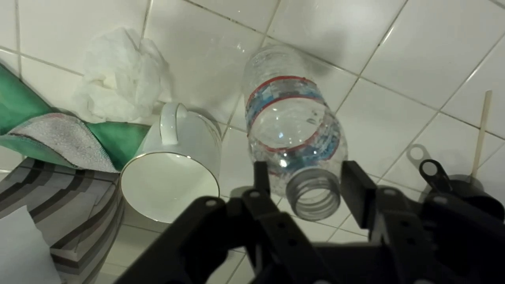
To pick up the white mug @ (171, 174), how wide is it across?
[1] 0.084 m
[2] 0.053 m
1

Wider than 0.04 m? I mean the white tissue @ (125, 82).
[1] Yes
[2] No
1

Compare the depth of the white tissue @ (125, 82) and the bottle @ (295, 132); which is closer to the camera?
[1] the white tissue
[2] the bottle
2

